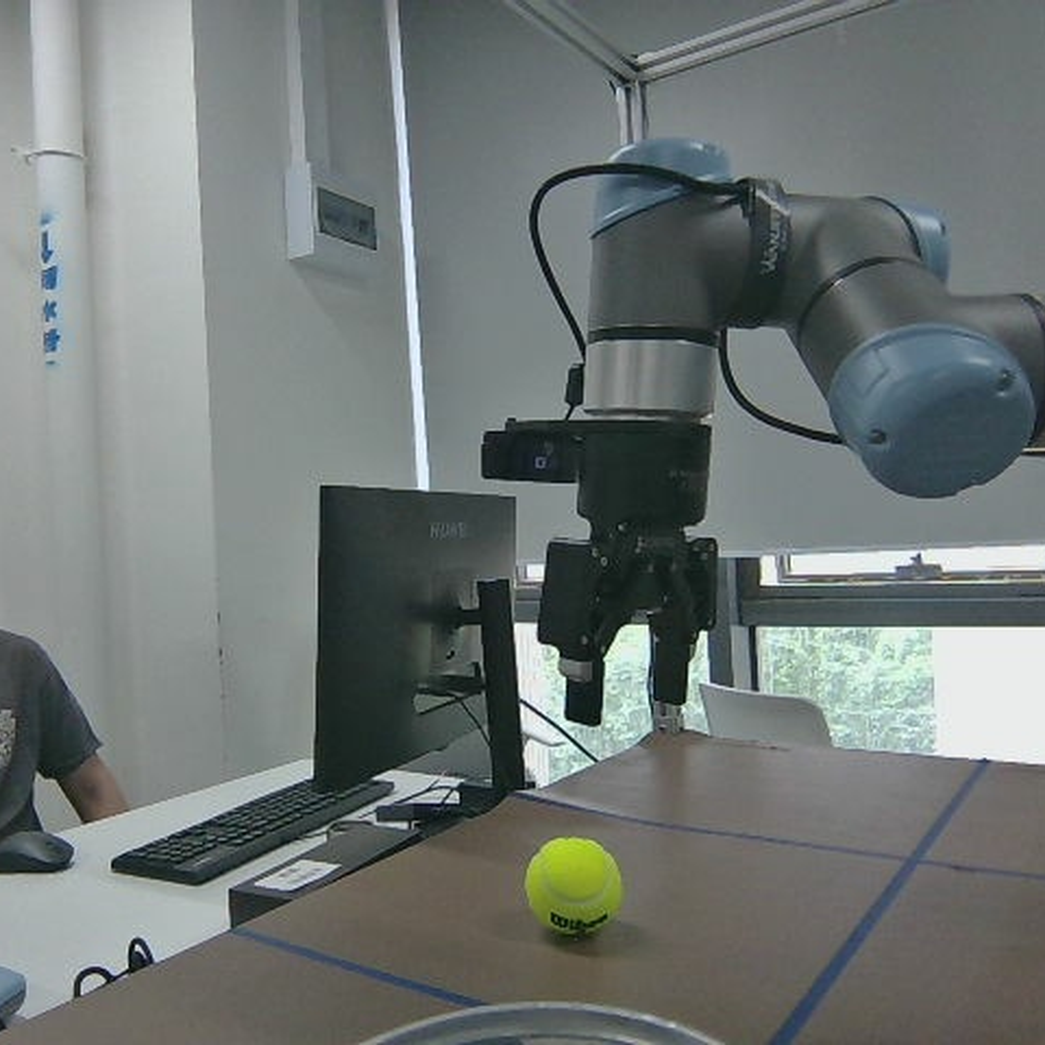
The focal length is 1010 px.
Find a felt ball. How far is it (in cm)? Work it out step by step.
Position in the image: (571, 876)
Endpoints: (525, 887), (621, 887)
Span in the image = 621 - 525 = 96 px
True span ~ 6.7 cm
Distance = focal length * true span / span in the image = 1010 * 6.7 / 96 = 70.5 cm
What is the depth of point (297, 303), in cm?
258.2
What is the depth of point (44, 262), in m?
2.483
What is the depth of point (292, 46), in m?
2.618
